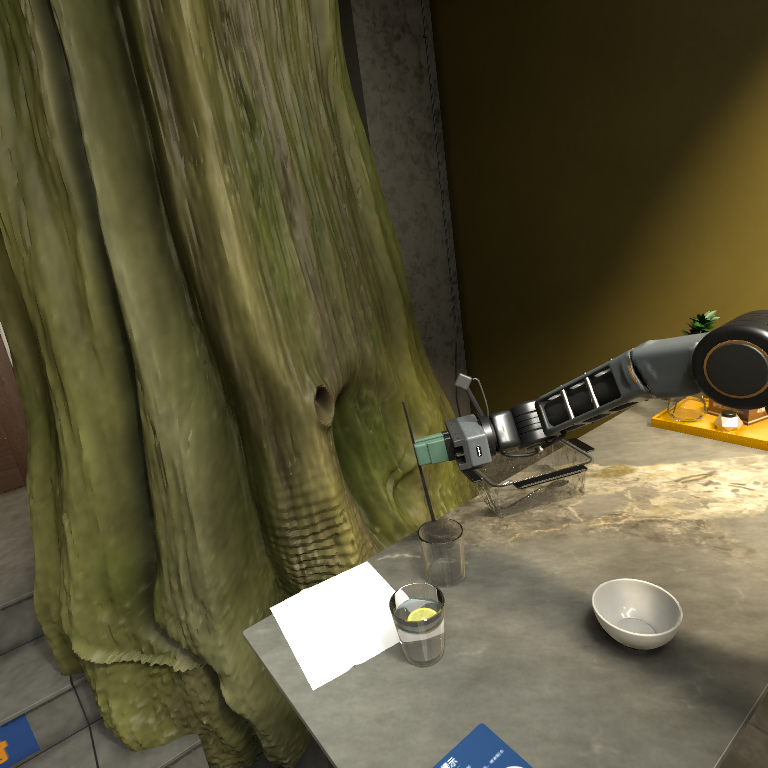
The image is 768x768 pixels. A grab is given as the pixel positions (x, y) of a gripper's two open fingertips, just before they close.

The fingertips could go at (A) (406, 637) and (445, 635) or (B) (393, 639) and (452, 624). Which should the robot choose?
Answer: B

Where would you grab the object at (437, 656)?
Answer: [[391, 637], [452, 626]]

